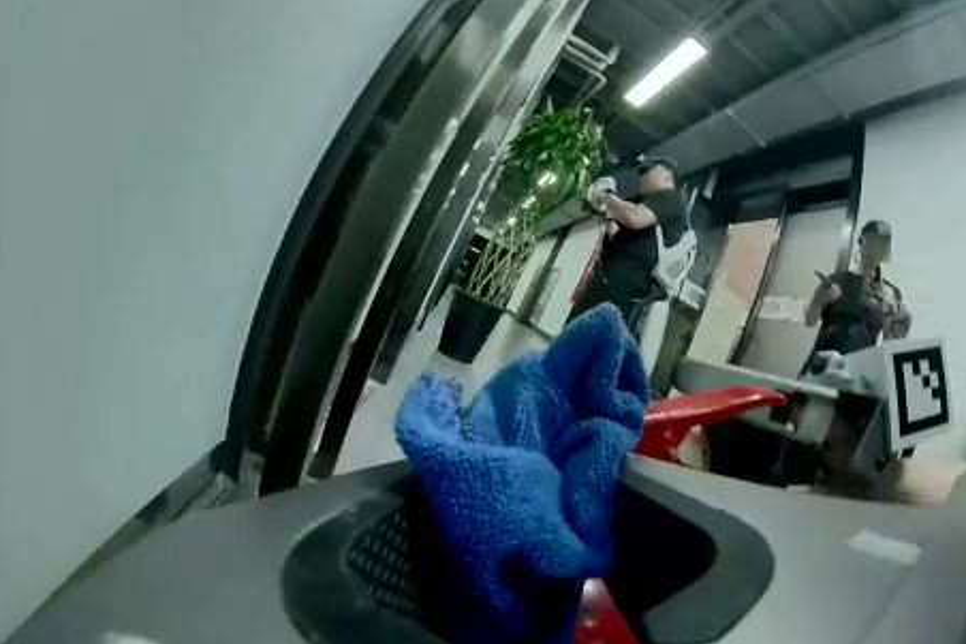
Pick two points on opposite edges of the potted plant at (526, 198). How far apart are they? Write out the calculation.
Actual size ≈ 161.2 cm
Endpoints: (445, 323), (584, 110)
Size in pixels = sqrt((584 - 445)^2 + (323 - 110)^2) = 254 px
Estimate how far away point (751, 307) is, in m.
2.902
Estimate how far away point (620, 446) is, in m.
0.092
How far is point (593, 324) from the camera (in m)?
0.104
